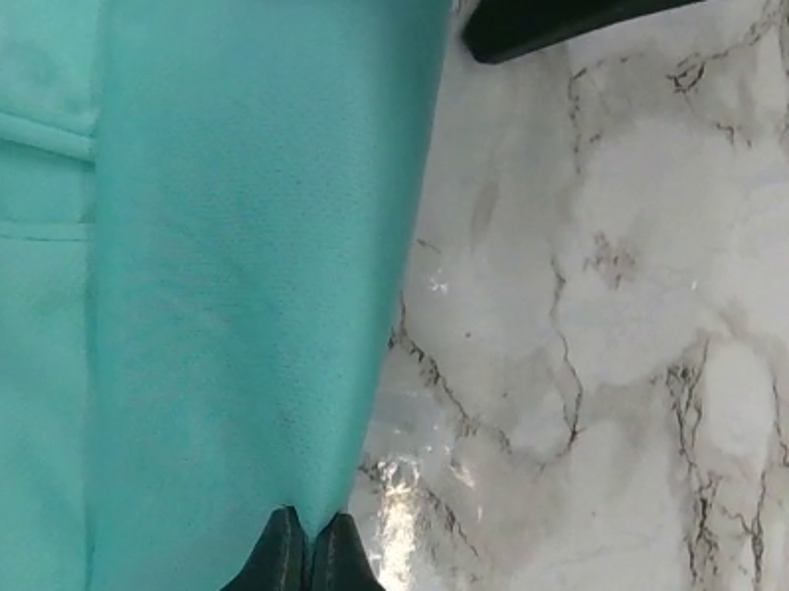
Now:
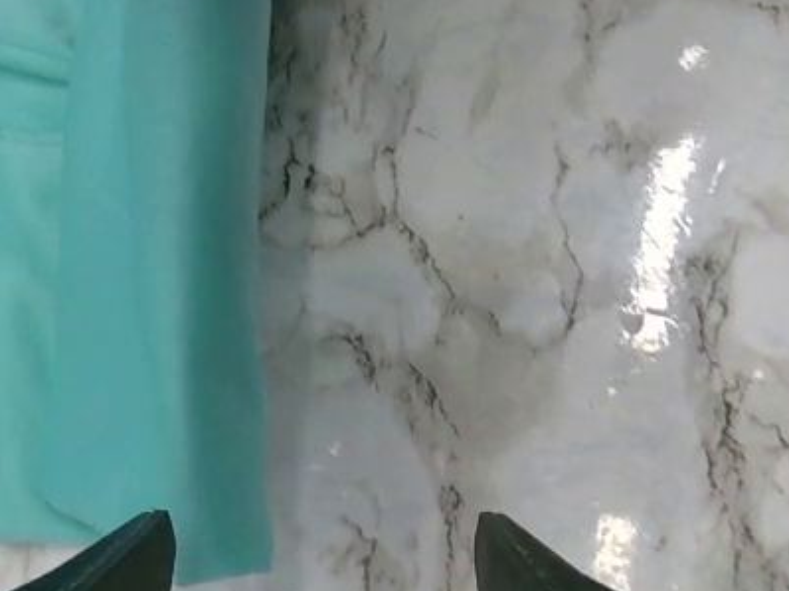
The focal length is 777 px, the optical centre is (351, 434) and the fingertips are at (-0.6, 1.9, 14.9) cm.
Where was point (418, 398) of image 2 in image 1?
[437, 523]
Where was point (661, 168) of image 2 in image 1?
[644, 282]
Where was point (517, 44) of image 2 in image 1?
[512, 152]
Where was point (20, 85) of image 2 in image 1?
out of view
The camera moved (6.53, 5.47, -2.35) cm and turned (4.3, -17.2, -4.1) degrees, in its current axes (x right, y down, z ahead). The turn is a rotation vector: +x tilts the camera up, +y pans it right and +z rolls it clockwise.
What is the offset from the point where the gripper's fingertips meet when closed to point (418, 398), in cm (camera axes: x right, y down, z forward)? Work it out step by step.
In image 1: (437, 523)
Lens distortion: small
With the camera's turn undone = (437, 523) rotated by (-4.3, 17.2, 4.1) degrees = (682, 609)
Disparity in x = 682 - 418 = 264 px
Pixels from centre = 682 - 351 = 331 px
Depth = (focal length * move right - pixels from centre * move ahead) / disparity = (777 * 6.53 - 331 * (-2.35)) / 264 = (5073.81 - (-777.85)) / 264 = 5851.66 / 264 = 22.2 cm
Right of the camera = (x - centre x) * depth / focal length = (418 - 351) * 22.2 / 777 = 1.9 cm
Down from the camera = (y - centre y) * depth / focal length = (398 - 434) * 22.2 / 777 = -1.0 cm
Offset = (right, down, depth) - fingertips = (1.9, -1.0, 22.2) - (-0.6, 1.9, 14.9) = (2.5, -2.9, 7.3) cm
If I closed now, would that point be between the fingertips? no
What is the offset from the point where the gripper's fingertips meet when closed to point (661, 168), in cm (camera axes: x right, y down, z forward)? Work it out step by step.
In image 1: (644, 282)
Lens distortion: small
With the camera's turn undone = (644, 282) rotated by (-4.3, 17.2, 4.1) degrees = (960, 354)
Disparity in x = 960 - 661 = 299 px
Pixels from centre = 960 - 351 = 609 px
Depth = (focal length * move right - pixels from centre * move ahead) / disparity = (777 * 6.53 - 609 * (-2.35)) / 299 = (5073.81 - (-1431.15)) / 299 = 6504.96 / 299 = 21.8 cm
Right of the camera = (x - centre x) * depth / focal length = (661 - 351) * 21.8 / 777 = 8.7 cm
Down from the camera = (y - centre y) * depth / focal length = (168 - 434) * 21.8 / 777 = -7.5 cm
Offset = (right, down, depth) - fingertips = (8.7, -7.5, 21.8) - (-0.6, 1.9, 14.9) = (9.3, -9.4, 6.9) cm
If I closed now, would that point be between the fingertips? no
